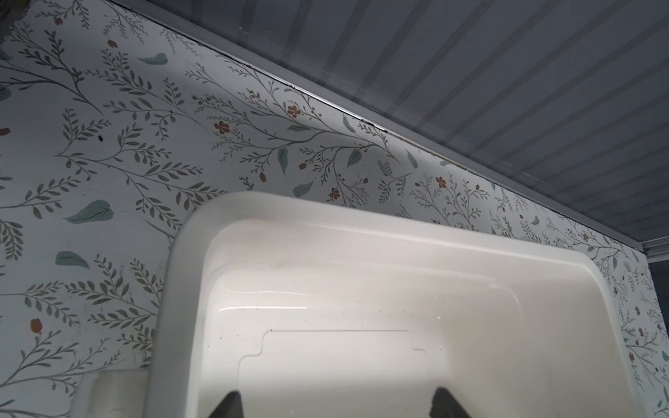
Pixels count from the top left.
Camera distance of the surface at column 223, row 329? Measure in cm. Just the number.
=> 27.2
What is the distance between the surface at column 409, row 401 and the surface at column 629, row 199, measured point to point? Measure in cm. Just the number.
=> 61.5
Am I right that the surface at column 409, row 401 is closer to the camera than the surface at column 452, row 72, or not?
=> yes
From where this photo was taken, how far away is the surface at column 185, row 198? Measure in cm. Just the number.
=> 29.9
